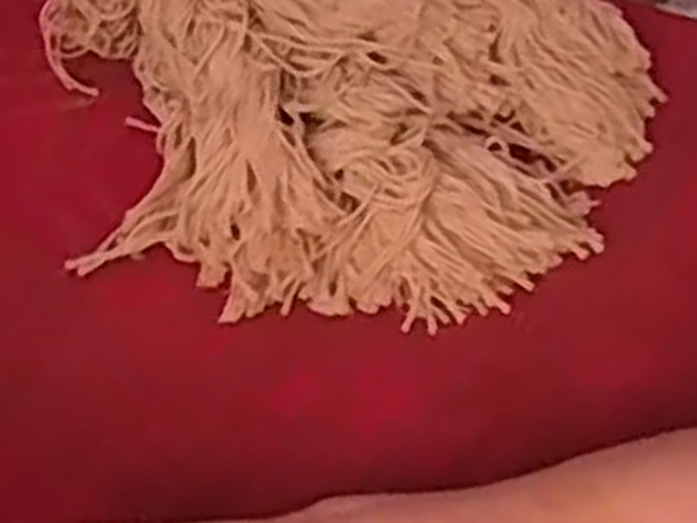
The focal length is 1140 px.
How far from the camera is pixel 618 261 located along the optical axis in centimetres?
49.5

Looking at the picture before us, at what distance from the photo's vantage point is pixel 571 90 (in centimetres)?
54.2

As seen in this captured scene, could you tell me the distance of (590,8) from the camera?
55.3 cm

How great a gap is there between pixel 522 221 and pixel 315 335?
3.99 inches

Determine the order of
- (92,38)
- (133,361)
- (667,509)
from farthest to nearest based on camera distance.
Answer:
(92,38), (133,361), (667,509)

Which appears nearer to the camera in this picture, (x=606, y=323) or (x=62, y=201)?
(x=606, y=323)

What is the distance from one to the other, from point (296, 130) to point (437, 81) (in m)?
0.076

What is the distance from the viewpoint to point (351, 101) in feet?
1.655

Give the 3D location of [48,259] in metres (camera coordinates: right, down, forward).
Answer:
(-0.135, -0.001, 0.506)

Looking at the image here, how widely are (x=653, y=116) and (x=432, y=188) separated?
133 millimetres

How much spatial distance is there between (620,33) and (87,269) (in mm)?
276

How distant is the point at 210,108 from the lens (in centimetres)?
50.7

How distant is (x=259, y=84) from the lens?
0.499 metres

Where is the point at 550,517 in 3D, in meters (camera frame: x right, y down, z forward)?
(0.061, 0.078, 0.356)

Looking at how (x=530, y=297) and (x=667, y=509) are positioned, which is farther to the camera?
(x=530, y=297)

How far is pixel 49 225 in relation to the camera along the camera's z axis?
20.54 inches

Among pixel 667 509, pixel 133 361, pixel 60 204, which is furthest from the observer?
pixel 60 204

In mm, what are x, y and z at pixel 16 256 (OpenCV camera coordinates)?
(-149, -2, 506)

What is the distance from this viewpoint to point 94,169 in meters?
0.547

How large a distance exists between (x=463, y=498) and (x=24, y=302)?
22.7 cm

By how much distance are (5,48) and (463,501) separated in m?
0.378

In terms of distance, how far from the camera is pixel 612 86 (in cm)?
54.9
